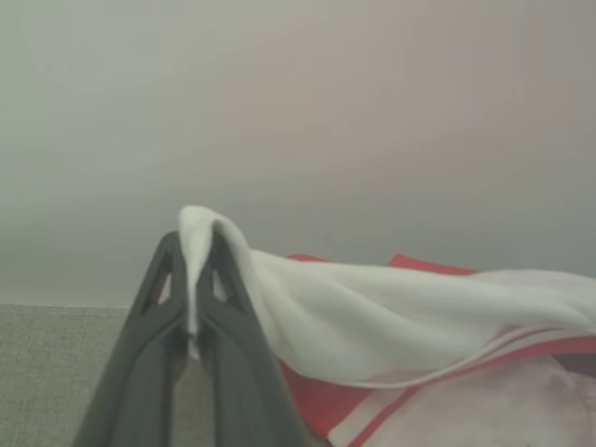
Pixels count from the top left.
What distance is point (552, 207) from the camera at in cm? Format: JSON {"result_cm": 41.3}
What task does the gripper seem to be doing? Lifting or moving a cloth
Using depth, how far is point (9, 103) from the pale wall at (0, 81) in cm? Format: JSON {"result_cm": 1.6}
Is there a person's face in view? No, no face is visible.
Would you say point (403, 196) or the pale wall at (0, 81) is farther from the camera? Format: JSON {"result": "point (403, 196)"}
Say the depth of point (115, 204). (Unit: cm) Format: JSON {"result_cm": 35.3}
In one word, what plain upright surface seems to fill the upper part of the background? Wall
